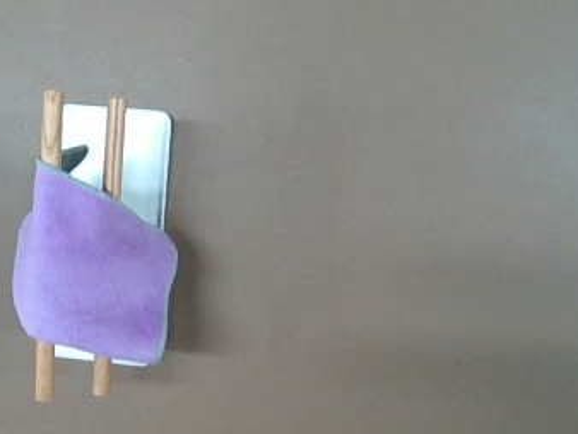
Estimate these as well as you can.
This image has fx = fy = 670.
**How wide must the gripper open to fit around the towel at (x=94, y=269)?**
~0.127m

